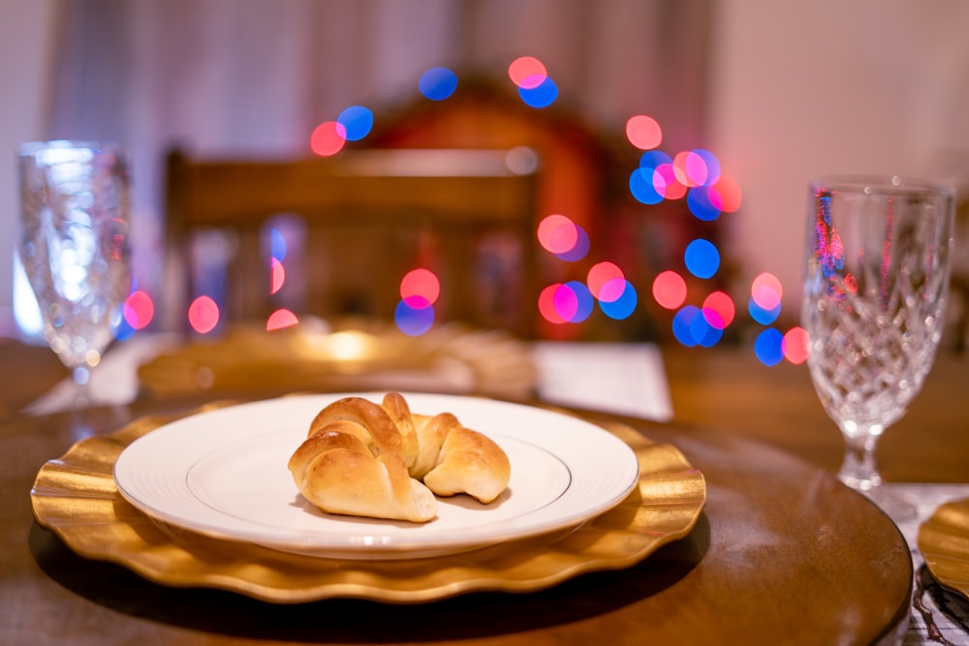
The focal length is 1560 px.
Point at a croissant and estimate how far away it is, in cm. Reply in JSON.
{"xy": [392, 460], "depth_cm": 75.1}
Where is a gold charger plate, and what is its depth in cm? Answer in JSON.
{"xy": [312, 578], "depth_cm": 68.5}
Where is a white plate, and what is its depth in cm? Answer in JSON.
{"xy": [277, 516], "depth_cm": 75.8}
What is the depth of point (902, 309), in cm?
93.9
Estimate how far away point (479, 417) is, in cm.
93.2
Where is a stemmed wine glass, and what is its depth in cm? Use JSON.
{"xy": [874, 307], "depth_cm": 94.0}
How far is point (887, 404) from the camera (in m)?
0.96
